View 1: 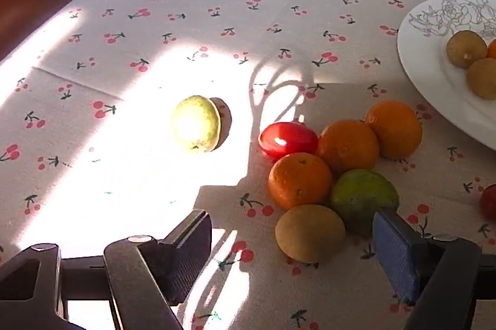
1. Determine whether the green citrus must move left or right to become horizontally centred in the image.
left
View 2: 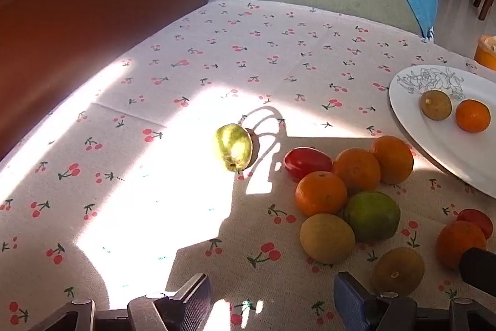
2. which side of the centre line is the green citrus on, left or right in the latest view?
right
